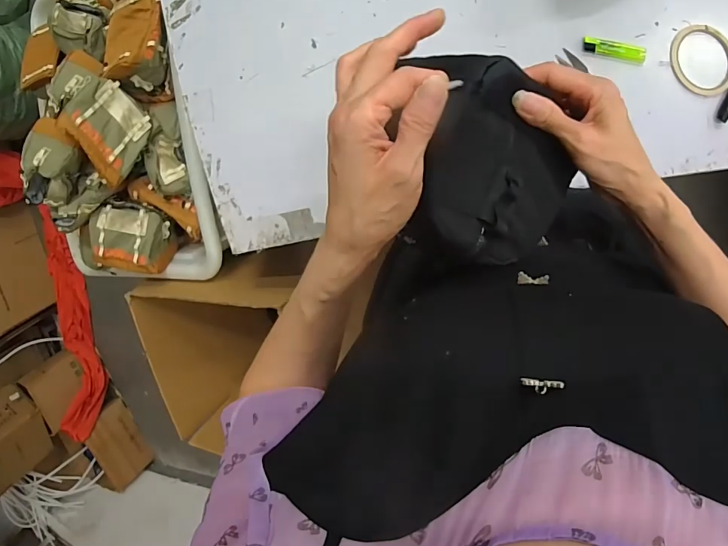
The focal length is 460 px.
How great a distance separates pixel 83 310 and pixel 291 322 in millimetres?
2911

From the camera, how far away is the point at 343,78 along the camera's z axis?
27.0cm

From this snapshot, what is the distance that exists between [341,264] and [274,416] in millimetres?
129

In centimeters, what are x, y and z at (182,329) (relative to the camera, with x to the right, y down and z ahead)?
(-53.0, 16.4, 126.8)

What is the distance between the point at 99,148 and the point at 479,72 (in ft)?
2.722

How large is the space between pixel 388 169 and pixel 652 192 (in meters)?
0.189

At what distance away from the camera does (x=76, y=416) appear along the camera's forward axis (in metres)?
2.708

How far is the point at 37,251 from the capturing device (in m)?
2.578

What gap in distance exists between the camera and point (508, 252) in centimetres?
32.5

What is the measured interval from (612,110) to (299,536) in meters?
0.317

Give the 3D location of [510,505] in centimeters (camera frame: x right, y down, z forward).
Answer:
(5.8, 9.5, 16.4)

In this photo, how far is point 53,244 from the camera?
2562 millimetres

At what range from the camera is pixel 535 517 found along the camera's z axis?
0.158 meters

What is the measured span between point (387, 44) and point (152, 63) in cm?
76.4

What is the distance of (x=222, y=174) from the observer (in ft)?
2.589

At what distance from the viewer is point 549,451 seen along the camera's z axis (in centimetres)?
17.6

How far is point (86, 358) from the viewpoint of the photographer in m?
2.800

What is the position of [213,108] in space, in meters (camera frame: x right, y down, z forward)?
(-0.267, -0.284, 0.744)
